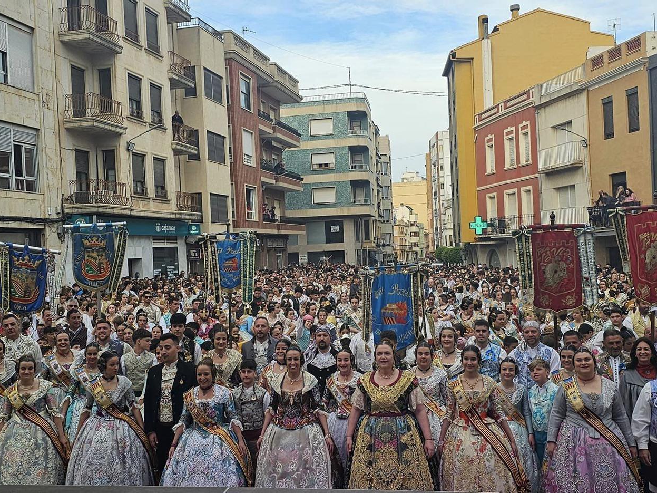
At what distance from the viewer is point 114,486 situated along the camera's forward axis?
4336 mm

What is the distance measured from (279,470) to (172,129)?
25.4 metres

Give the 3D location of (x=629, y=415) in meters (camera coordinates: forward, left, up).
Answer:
(6.25, -2.62, -1.47)

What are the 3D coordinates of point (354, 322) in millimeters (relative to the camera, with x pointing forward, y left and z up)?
(12845, -463, -1368)

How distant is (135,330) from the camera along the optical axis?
903cm

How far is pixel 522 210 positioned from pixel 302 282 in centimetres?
1509

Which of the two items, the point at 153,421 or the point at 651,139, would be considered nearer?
the point at 153,421

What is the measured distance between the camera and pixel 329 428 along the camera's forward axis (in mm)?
6907

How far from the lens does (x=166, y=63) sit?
29.4 metres

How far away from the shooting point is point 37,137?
22485 millimetres

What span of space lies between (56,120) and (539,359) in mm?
20328

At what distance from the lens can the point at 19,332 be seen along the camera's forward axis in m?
9.15

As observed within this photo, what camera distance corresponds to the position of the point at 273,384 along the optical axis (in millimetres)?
6536

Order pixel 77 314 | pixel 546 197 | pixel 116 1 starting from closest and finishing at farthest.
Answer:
pixel 77 314 < pixel 116 1 < pixel 546 197

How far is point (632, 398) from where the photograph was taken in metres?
6.27

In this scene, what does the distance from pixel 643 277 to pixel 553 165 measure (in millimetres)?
24910

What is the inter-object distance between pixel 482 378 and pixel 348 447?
53.5 inches

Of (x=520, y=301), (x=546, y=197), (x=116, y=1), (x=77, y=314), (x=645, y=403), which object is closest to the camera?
(x=645, y=403)

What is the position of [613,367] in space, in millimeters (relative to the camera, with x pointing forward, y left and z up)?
(7575, -3013, -1282)

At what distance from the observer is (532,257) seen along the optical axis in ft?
34.0

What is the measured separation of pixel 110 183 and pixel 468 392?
21036mm

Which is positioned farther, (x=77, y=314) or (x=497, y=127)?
(x=497, y=127)

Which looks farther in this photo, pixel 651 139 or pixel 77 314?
pixel 651 139
